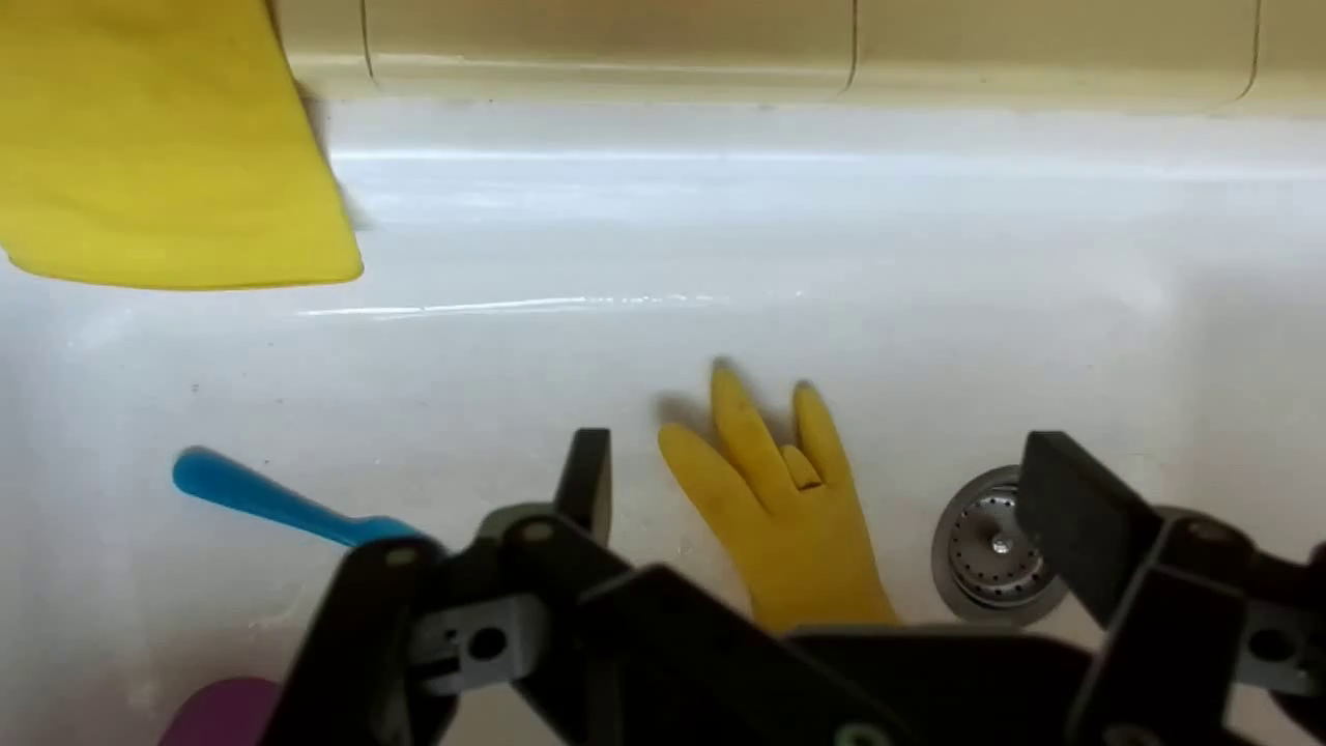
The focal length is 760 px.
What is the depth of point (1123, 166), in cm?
31.6
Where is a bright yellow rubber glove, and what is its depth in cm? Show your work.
Pixel: (775, 498)
Endpoints: (722, 542), (850, 470)
Size in the image = √((850 - 722)² + (542 - 470)²) = 147 px
Physical size ≈ 9.0 cm
Depth = focal length × physical size / size in the image = 760 × 9.0 / 147 = 46.5 cm
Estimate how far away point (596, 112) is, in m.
0.257
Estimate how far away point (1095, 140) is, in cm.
29.6
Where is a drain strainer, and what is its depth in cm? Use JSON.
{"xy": [997, 581], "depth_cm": 51.0}
